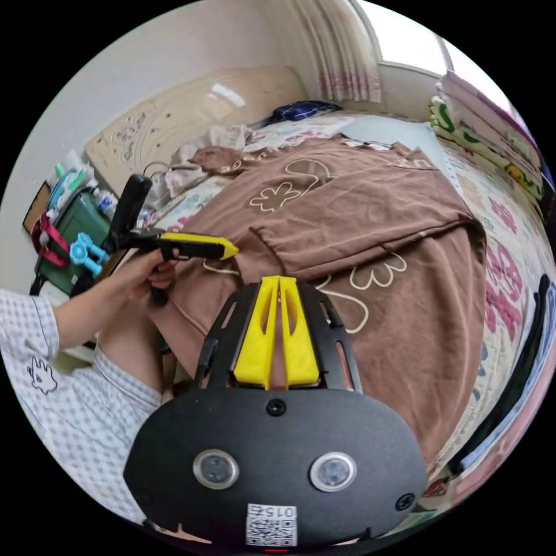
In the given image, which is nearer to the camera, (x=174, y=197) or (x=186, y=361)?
(x=186, y=361)

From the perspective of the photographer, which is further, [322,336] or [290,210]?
[290,210]

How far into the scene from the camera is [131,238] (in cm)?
19.4

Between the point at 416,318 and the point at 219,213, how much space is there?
0.49 m

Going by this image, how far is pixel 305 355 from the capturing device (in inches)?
2.68

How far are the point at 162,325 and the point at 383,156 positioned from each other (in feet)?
2.50

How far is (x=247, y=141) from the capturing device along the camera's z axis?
2.564 ft

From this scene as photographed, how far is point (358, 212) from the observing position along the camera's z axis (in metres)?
0.27

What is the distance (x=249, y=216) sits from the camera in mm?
363

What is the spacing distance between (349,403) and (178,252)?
269 millimetres

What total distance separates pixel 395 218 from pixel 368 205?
5.9cm

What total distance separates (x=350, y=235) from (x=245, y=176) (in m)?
0.47

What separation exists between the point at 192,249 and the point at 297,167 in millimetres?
408

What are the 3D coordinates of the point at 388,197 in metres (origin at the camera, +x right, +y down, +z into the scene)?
(0.229, -0.175, 0.260)

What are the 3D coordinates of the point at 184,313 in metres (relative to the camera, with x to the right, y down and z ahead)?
(-0.172, 0.054, 0.280)

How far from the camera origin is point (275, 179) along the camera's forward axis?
0.42 metres

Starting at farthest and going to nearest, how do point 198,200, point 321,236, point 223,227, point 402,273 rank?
point 198,200, point 223,227, point 321,236, point 402,273

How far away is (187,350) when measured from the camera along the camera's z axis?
245mm

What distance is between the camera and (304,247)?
25.6 centimetres

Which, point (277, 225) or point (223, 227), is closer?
point (277, 225)

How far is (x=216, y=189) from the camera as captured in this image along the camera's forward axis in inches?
22.70

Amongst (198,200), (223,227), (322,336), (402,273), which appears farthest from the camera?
(198,200)

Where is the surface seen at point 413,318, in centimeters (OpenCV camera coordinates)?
(18.1, 4.5, 16.7)
